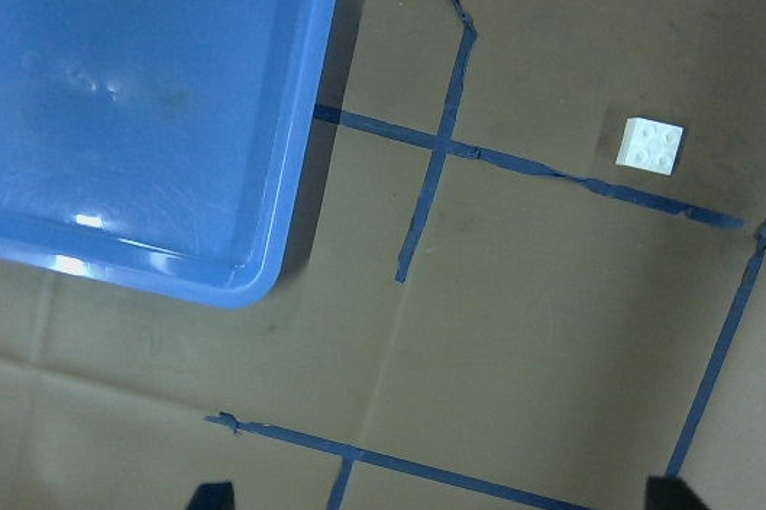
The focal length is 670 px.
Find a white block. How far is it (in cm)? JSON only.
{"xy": [649, 142], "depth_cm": 44.1}
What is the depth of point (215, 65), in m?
0.46
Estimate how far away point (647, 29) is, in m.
0.45
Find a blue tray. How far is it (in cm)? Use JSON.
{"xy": [120, 55], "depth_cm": 45.8}
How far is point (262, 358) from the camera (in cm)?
49.7
